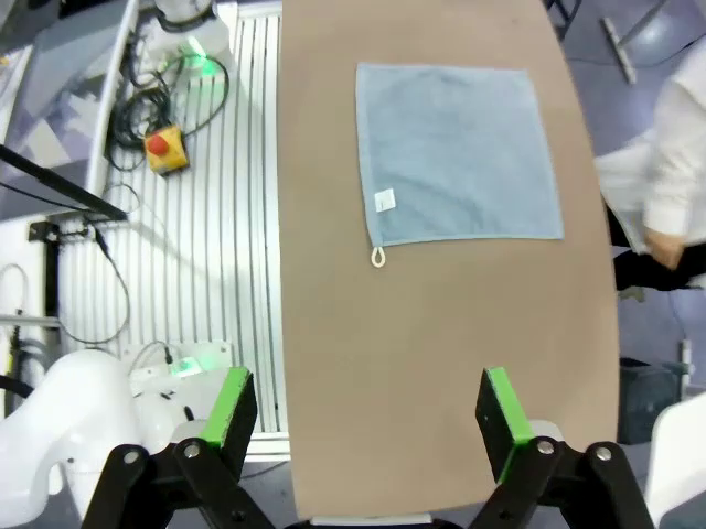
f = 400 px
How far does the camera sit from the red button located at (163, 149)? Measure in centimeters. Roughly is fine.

70 cm

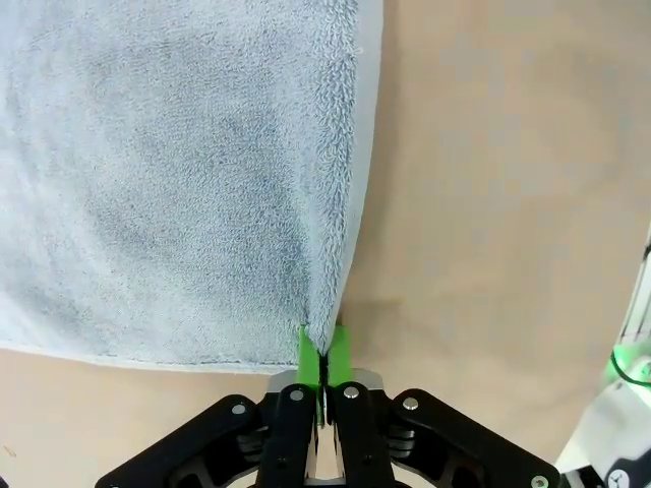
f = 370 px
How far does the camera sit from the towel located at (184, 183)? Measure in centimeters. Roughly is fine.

14 cm

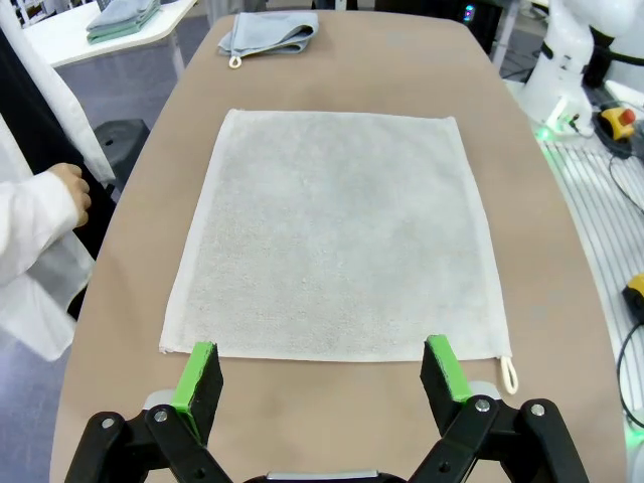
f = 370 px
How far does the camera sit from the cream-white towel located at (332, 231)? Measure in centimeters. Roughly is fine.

39 cm

